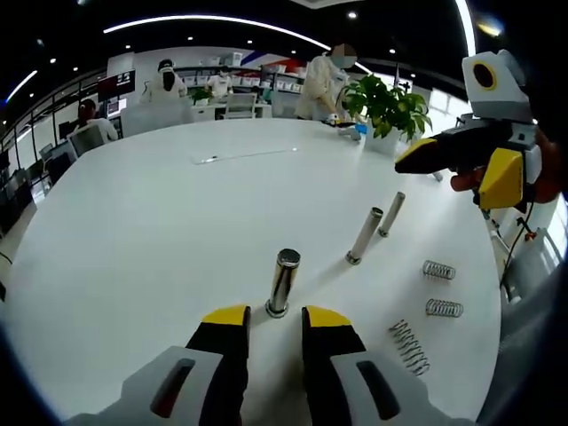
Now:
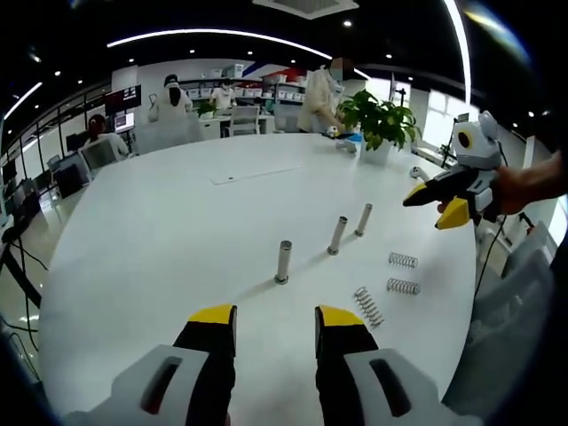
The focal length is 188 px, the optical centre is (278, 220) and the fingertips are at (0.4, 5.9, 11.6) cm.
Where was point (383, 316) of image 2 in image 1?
[424, 357]
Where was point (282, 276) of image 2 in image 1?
[279, 306]
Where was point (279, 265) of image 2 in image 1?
[274, 289]
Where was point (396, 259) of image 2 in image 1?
[431, 270]
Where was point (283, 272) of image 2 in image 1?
[281, 300]
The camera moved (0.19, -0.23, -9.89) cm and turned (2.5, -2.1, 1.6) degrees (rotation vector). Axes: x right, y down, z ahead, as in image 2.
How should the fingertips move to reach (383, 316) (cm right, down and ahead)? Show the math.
In image 1: (424, 357)
Lens distortion: too large to triangulate
Depth by eye ≈ 17.7 cm
Right of the camera ≈ 12.4 cm
Down from the camera ≈ 11.4 cm
From the fingertips = (right, down, depth) - fingertips = (12.4, 11.4, 17.7) - (0.4, 5.9, 11.6) = (12.0, 5.5, 6.1) cm
Between the fingers? no
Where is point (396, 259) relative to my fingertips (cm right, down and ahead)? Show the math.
In image 1: (431, 270)
Lens distortion: too large to triangulate
Depth by eye ≈ 25.6 cm
Right of the camera ≈ 19.0 cm
Down from the camera ≈ 6.3 cm
From the fingertips = (right, down, depth) - fingertips = (19.0, 6.3, 25.6) - (0.4, 5.9, 11.6) = (18.6, 0.4, 14.0) cm
Between the fingers? no
